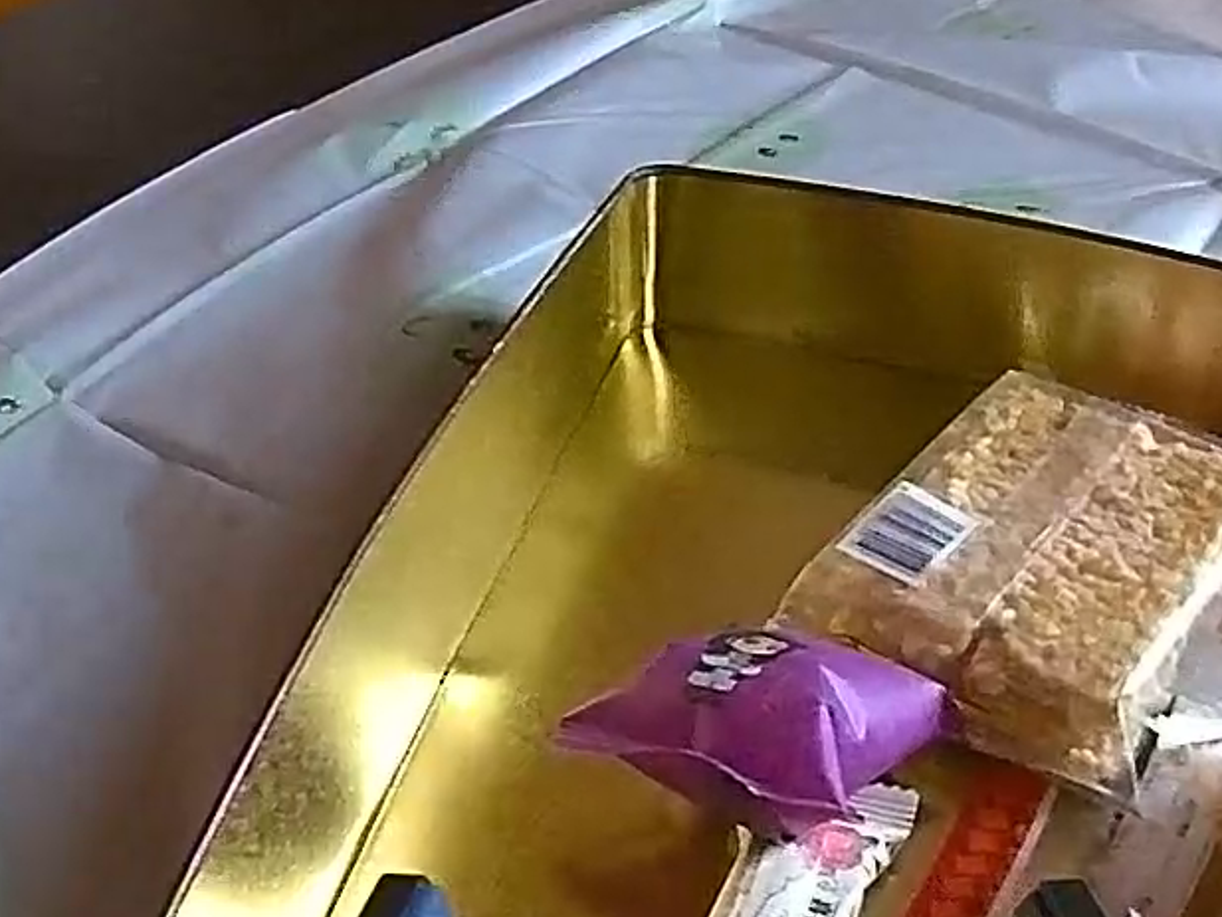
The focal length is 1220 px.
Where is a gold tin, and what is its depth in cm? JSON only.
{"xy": [739, 248], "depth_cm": 31.2}
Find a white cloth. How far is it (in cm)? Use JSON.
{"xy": [145, 426], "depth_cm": 29.8}
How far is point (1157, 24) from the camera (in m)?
0.537
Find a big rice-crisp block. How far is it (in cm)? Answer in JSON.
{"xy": [1036, 565], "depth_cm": 24.2}
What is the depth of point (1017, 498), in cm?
25.8
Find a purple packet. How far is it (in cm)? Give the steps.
Pixel: (769, 713)
Opposite edges: (713, 815), (792, 629)
Apparent size = sqrt((792 - 713)^2 + (815 - 629)^2) = 202 px
True size ≈ 3.5 cm
Depth = focal length * true size / apparent size = 1220 * 3.5 / 202 = 21.1 cm
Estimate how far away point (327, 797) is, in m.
0.202
